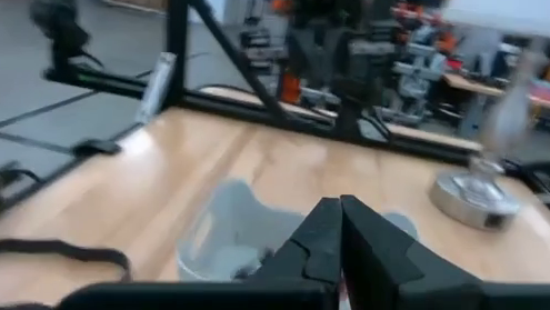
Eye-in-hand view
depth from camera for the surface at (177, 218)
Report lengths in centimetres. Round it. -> 42
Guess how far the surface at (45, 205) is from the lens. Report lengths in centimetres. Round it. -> 41
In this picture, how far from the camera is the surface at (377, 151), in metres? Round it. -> 0.69
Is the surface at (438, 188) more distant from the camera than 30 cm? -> Yep
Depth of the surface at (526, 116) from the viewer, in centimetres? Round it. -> 47
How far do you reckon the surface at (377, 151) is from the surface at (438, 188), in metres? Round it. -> 0.17
